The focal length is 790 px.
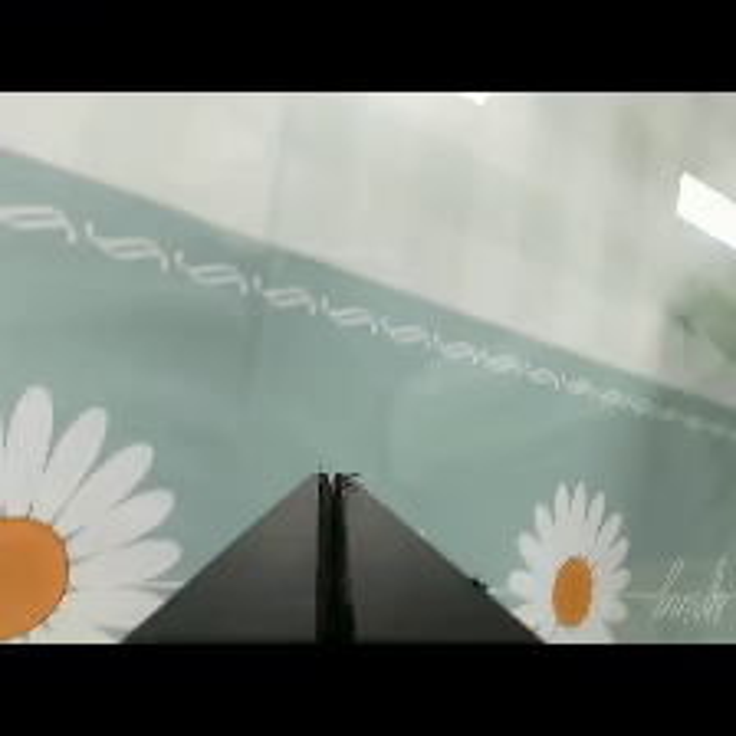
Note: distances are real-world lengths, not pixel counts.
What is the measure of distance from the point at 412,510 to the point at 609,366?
17.7 centimetres

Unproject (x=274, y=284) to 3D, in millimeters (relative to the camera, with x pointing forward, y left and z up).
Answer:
(316, 28, 39)

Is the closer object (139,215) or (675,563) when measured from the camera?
(139,215)

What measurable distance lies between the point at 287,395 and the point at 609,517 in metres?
0.243

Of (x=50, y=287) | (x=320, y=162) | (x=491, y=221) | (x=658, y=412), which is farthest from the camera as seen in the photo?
(x=658, y=412)

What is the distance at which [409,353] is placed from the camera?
364 millimetres

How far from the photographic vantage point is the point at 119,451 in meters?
0.274

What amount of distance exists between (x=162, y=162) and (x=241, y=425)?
4.01 inches

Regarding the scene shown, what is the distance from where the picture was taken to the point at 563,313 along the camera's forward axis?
439 mm

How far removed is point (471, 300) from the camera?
391 millimetres

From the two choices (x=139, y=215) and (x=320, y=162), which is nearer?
(x=139, y=215)

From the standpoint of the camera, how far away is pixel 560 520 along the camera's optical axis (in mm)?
435

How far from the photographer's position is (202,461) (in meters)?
0.295

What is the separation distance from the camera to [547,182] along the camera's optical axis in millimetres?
430

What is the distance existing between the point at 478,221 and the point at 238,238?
14.2 centimetres

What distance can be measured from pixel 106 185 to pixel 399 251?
13.9cm

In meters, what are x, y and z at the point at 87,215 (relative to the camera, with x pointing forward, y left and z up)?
(0.268, 0.087, 0.056)

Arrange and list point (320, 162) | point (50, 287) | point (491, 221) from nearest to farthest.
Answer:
1. point (50, 287)
2. point (320, 162)
3. point (491, 221)

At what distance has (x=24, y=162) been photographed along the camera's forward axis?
0.836ft

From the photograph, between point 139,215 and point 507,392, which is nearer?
point 139,215

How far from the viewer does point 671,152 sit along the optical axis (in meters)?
0.514

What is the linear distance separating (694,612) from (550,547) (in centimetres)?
16.9

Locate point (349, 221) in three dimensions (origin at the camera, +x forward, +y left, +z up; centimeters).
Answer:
(34.1, -0.3, 6.9)
